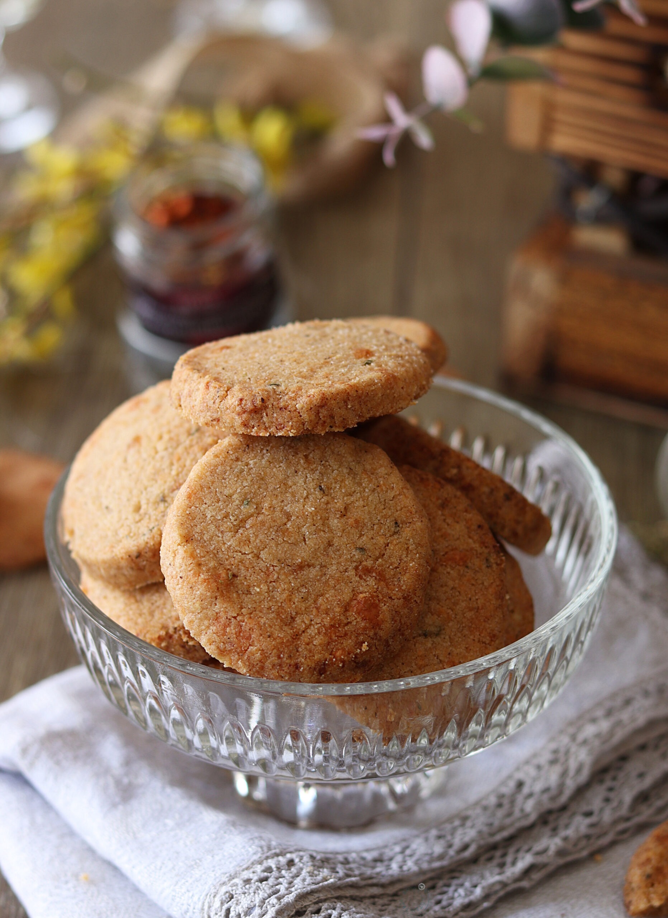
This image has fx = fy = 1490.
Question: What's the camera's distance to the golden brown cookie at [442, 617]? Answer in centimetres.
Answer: 33.8

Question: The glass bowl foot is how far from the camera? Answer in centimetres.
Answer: 38.6

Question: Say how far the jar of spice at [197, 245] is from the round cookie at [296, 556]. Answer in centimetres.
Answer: 22.3

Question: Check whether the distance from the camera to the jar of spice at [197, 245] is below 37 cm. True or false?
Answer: False

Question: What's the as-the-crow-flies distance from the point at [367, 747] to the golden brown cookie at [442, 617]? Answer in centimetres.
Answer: 3.4

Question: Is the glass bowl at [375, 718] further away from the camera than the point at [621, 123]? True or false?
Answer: False

